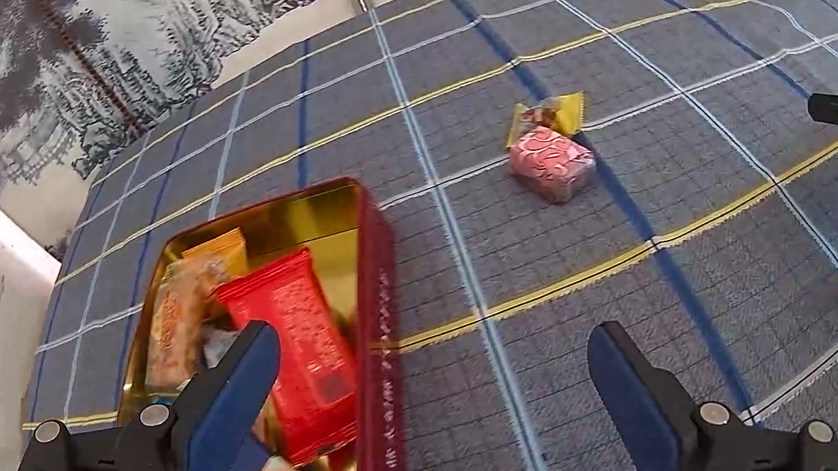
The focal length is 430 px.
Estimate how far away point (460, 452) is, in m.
0.182
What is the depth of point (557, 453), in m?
0.168
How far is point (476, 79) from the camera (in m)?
0.371
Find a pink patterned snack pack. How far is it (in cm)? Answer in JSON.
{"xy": [554, 165], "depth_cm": 24.5}
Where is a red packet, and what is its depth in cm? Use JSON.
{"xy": [316, 386], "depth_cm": 19.7}
